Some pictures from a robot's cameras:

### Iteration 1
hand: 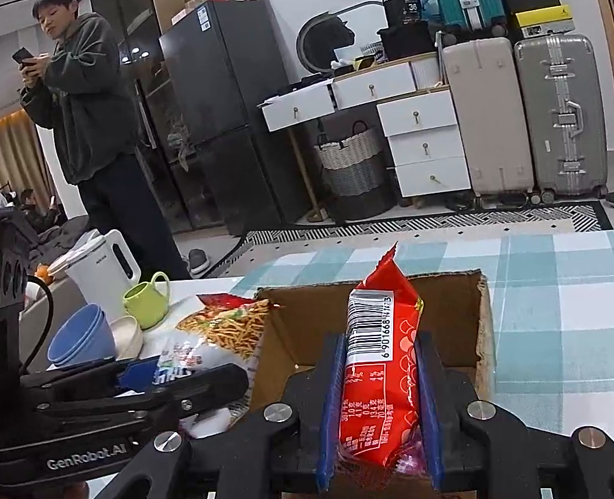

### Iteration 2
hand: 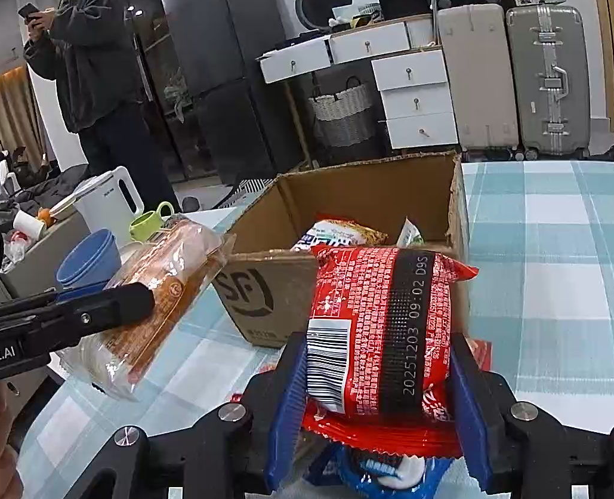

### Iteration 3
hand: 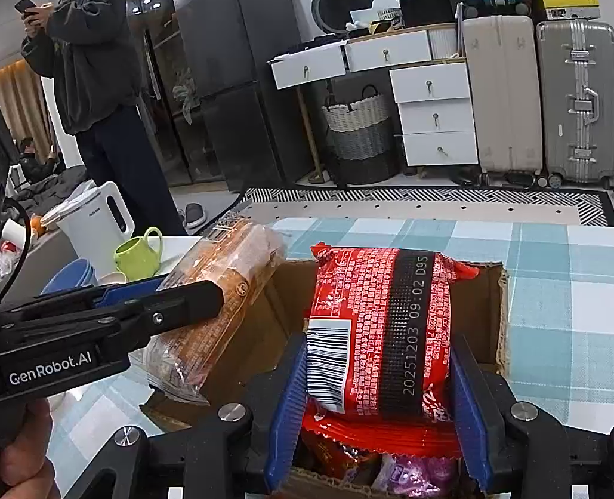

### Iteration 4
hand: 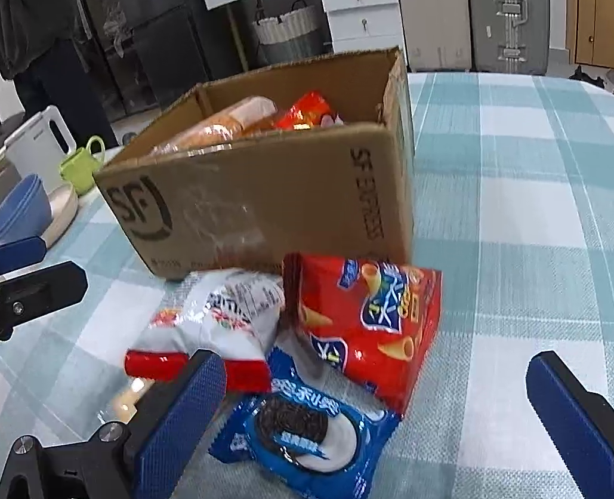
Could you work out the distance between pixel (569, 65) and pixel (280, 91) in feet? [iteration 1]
5.7 ft
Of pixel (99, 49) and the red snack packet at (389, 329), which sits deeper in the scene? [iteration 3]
Pixel (99, 49)
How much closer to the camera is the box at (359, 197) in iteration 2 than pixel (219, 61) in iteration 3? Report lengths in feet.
6.1 ft
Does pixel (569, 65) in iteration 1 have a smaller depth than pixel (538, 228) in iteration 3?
No
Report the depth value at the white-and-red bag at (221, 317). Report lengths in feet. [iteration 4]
0.6 ft
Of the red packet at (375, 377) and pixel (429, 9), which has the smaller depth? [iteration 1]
The red packet at (375, 377)
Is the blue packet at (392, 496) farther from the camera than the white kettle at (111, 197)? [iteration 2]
No
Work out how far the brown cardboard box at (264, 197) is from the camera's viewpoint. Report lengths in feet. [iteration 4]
0.7 ft
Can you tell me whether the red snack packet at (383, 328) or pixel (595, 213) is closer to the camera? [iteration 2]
The red snack packet at (383, 328)
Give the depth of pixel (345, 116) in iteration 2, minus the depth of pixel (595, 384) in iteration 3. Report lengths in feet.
6.3 ft
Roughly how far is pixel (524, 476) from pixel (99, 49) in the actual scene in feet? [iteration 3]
6.1 ft
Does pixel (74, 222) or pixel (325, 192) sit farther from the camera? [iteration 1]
Pixel (325, 192)
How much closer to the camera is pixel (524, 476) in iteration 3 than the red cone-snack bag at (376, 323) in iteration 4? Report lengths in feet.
0.4 ft
